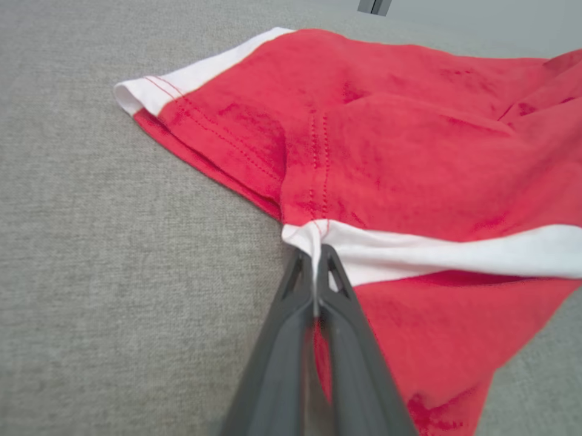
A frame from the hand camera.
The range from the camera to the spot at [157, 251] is 11.7 centimetres.
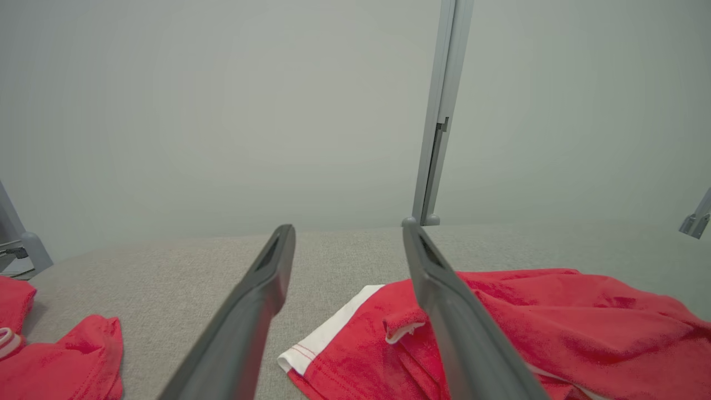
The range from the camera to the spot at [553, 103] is 67.7 centimetres.
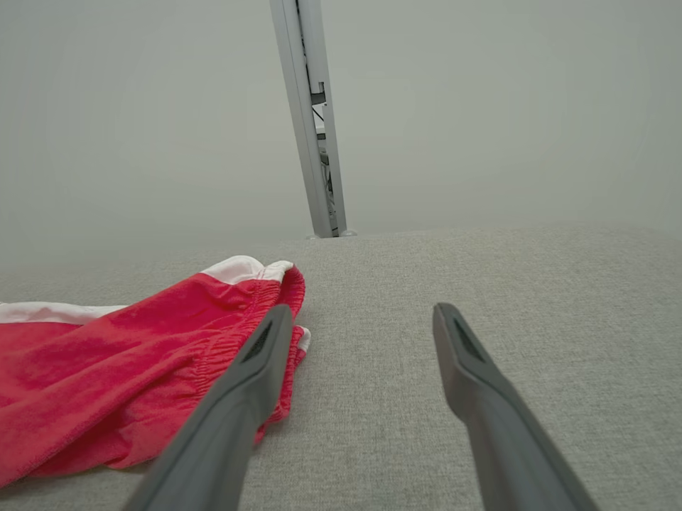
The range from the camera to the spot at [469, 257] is 32.7 centimetres.
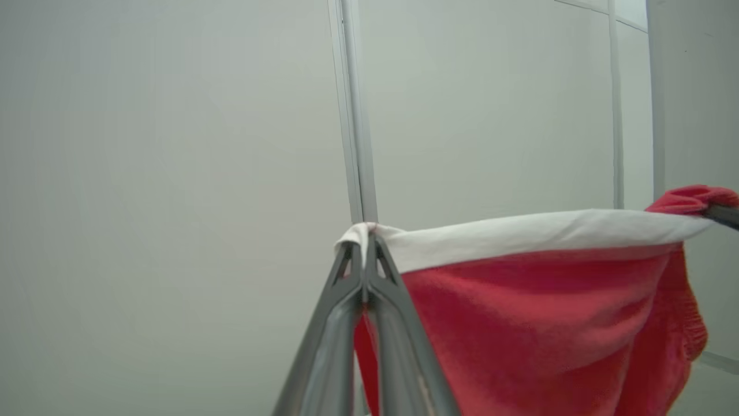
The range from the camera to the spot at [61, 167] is 45.6 centimetres.
